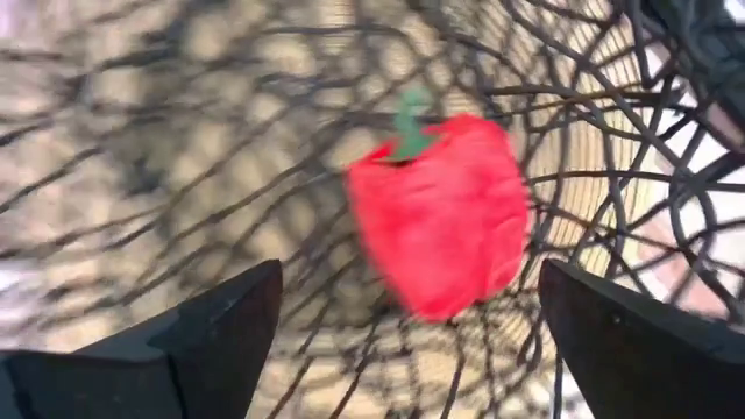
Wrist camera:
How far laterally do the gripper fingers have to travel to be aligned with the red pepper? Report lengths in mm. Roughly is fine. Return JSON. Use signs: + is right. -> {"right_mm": 17}
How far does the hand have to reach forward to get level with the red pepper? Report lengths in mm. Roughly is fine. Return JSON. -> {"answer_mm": 50}
